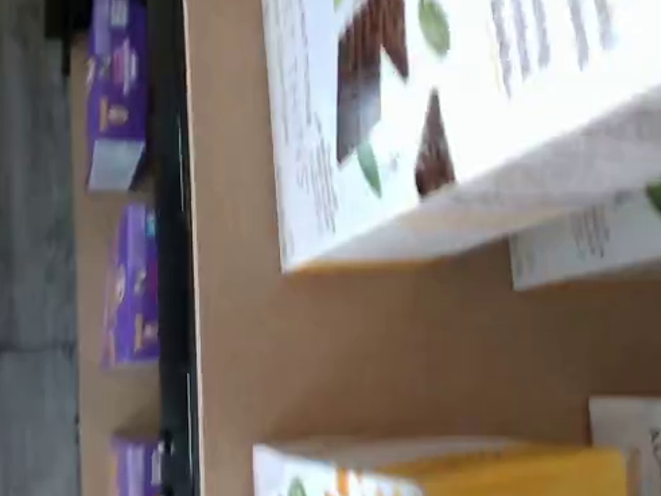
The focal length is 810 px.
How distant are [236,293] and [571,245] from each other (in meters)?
0.117

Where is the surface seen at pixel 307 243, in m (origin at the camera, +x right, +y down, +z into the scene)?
(-0.007, -0.001, 0.256)

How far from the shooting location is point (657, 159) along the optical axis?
0.507 feet

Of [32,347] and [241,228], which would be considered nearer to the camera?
[241,228]

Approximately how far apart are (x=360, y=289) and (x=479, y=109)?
0.480ft

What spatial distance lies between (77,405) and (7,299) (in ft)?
0.469

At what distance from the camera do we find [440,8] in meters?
0.167

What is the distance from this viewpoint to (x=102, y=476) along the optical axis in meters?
0.877

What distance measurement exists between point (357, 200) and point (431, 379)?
10.6 centimetres

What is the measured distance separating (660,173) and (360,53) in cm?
8.1

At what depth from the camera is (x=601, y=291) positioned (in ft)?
1.068

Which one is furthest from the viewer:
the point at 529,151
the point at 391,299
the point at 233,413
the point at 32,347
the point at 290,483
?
the point at 32,347

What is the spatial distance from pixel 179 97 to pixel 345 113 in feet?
0.342

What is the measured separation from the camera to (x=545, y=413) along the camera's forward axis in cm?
30.8

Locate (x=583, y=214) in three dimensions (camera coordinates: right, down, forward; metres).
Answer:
(0.086, -0.011, 0.272)

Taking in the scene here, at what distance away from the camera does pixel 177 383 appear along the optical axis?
11.92 inches

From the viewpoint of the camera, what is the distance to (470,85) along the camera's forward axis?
157mm

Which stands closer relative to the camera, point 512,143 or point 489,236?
point 512,143

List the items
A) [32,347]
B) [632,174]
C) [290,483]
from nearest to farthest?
[632,174], [290,483], [32,347]

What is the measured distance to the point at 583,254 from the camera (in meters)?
0.273

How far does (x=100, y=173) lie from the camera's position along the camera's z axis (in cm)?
84.7

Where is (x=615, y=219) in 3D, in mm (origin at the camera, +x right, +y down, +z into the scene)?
(91, -9, 256)

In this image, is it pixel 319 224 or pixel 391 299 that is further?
pixel 391 299
